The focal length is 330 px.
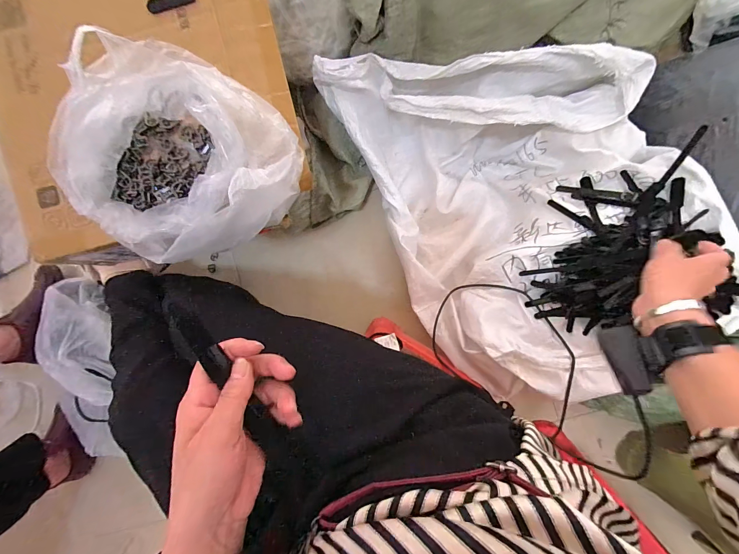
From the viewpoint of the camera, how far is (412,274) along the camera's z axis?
2.139 ft

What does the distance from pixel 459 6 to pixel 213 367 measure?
651mm

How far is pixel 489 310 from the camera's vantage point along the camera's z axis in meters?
0.594

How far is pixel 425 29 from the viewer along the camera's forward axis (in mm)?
578

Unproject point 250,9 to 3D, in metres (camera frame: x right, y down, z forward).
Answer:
(-0.158, -0.356, 0.435)

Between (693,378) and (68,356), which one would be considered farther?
(68,356)

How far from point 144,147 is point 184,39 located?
0.156 meters

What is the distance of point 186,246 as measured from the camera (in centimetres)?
33.8

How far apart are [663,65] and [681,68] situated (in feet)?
0.095

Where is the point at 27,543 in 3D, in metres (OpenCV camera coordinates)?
(-0.739, 0.578, 0.708)

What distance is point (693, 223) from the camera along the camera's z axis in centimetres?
51.3

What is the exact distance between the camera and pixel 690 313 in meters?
0.330

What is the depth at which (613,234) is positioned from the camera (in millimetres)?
516

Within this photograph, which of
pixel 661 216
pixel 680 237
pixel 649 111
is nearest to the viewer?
pixel 680 237

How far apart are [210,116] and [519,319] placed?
1.819 feet

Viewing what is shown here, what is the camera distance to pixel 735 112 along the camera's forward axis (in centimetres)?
54.0

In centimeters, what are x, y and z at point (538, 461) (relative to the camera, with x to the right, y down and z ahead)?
(14.2, 15.6, 27.6)

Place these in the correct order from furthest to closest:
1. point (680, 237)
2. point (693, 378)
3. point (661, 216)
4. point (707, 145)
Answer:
point (707, 145)
point (661, 216)
point (680, 237)
point (693, 378)

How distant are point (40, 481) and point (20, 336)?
0.287 m

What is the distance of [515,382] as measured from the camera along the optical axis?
1.884 feet

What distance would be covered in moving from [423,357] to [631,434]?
45.2 centimetres

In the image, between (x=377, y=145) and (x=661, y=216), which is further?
(x=377, y=145)

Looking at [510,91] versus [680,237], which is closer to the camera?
[680,237]
